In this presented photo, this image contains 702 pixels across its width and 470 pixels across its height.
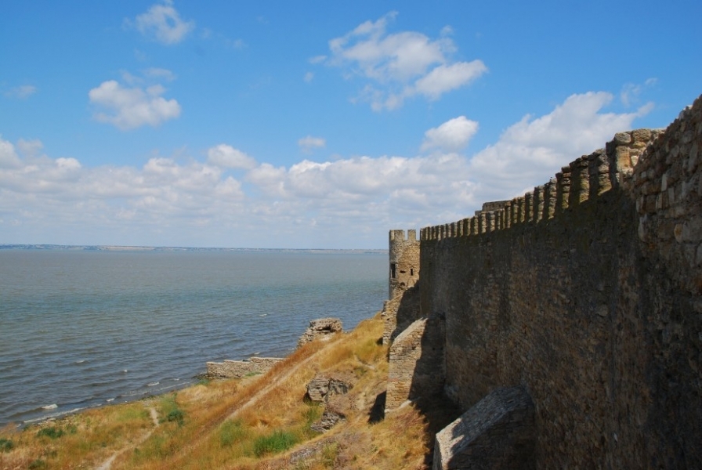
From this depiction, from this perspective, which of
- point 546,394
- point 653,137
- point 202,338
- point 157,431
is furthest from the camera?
point 202,338

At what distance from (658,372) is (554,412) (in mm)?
3424

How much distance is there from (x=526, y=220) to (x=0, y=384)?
3521 centimetres

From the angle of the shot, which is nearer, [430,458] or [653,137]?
[653,137]

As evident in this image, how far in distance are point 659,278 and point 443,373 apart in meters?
11.6

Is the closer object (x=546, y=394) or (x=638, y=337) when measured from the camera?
(x=638, y=337)

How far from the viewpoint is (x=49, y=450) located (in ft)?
74.7

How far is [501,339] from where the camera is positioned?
10.8 metres

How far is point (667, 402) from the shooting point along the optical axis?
13.9 ft

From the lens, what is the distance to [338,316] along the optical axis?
196ft

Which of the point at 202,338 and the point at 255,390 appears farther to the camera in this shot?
the point at 202,338

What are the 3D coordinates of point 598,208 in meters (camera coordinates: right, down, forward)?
(2.86, -0.30, 6.20)

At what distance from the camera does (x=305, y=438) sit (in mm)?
18203

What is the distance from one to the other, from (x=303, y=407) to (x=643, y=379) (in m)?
18.2

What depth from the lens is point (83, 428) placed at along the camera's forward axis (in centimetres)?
2561

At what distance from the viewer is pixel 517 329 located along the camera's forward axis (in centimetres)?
963

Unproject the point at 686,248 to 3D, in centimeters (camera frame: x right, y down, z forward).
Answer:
(242, 10, 388)

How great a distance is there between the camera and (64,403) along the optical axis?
3047 cm

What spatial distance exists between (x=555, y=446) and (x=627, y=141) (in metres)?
4.35

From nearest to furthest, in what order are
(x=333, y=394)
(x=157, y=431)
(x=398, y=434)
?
(x=398, y=434) < (x=333, y=394) < (x=157, y=431)

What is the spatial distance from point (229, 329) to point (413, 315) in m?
32.6

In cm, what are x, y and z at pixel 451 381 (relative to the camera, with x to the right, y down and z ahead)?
(274, 398, 1463)

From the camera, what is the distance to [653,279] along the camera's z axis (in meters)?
4.55
